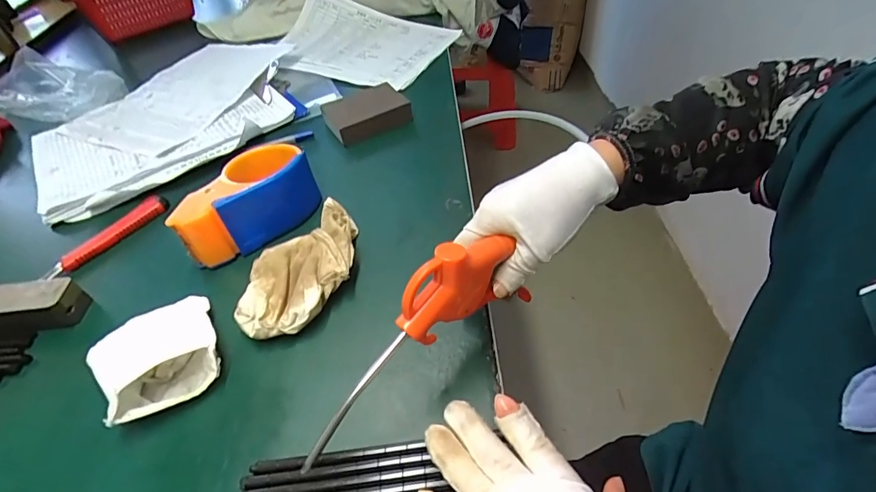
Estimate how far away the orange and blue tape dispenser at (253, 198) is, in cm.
41.8
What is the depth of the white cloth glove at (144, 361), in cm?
33.4
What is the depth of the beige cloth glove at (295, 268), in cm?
38.0
